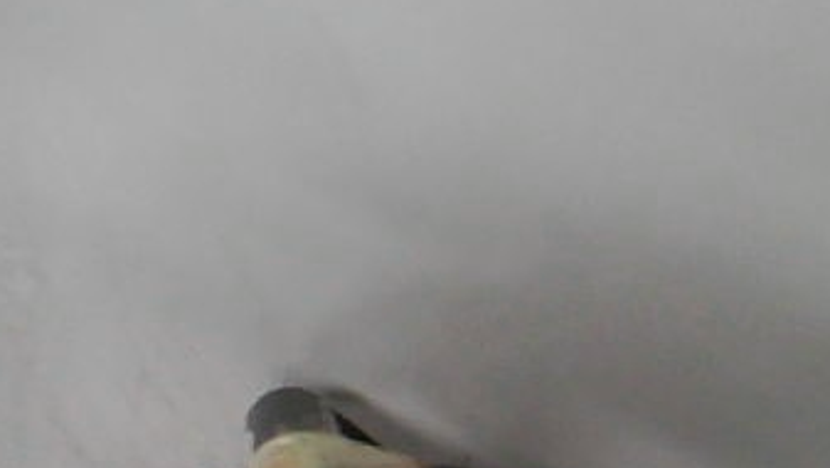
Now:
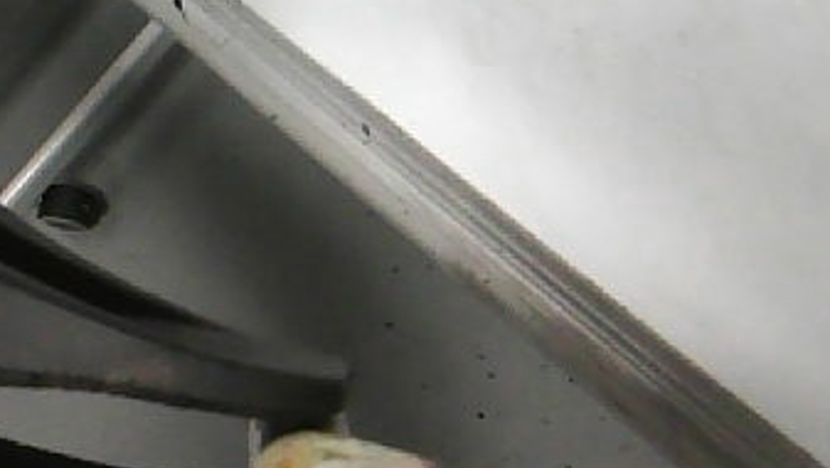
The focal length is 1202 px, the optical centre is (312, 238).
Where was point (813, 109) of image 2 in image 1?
out of view
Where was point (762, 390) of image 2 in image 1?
out of view
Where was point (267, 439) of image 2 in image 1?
moved
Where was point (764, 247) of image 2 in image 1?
out of view
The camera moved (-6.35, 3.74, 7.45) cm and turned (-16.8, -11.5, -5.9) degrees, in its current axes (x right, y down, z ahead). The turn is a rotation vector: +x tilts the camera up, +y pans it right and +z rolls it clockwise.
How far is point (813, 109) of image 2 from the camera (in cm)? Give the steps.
Same point in image 1: out of view, so can't triangulate
Depth by eye ≈ 18.7 cm
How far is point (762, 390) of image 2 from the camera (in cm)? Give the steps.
Same point in image 1: out of view, so can't triangulate
Depth by eye ≈ 21.2 cm
